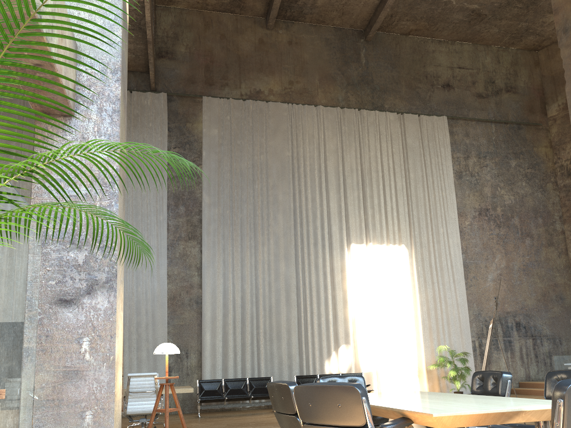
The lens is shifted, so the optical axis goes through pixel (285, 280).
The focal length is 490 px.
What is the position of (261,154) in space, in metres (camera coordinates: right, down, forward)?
(-0.67, -3.59, 13.93)

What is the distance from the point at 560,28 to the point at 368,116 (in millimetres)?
7736

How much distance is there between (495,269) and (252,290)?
7.65m

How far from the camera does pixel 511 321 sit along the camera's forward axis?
48.9 ft

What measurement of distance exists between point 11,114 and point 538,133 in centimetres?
1602

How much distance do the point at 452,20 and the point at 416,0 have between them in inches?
65.4

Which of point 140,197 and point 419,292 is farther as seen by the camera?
point 419,292

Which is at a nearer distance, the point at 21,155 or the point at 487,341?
the point at 21,155

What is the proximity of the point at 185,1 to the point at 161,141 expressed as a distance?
436cm

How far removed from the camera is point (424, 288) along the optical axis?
14.3 m

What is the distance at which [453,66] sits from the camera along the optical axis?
1621 cm

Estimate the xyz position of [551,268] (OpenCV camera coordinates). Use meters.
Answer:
(8.45, -0.38, 15.59)

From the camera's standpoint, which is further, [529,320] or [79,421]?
[529,320]

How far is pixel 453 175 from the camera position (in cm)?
1524

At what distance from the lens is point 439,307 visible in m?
14.3

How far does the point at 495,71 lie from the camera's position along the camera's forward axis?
16.6 m

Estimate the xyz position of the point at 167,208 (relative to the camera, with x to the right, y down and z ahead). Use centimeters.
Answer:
(-318, -193, 1320)

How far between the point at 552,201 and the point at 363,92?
7185 millimetres

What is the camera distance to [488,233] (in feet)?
50.2

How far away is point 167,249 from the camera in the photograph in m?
13.0

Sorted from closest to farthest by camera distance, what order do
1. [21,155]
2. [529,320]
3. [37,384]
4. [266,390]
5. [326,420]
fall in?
1. [21,155]
2. [326,420]
3. [37,384]
4. [266,390]
5. [529,320]

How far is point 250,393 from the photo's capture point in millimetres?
11764

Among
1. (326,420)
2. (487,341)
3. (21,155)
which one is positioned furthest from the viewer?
(487,341)
